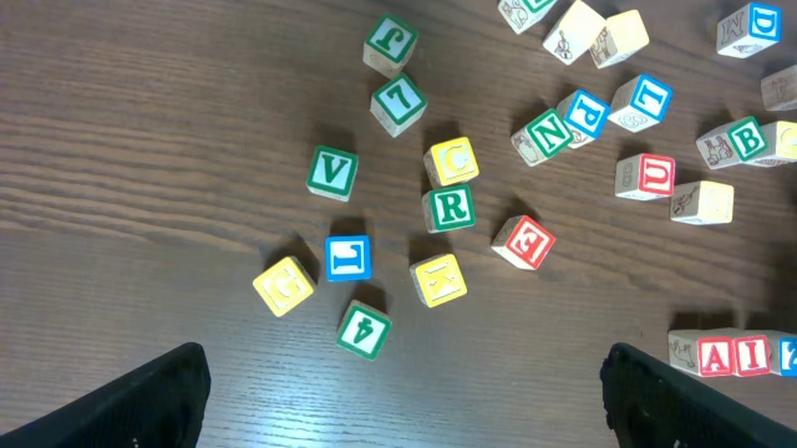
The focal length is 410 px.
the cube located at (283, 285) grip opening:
33mm
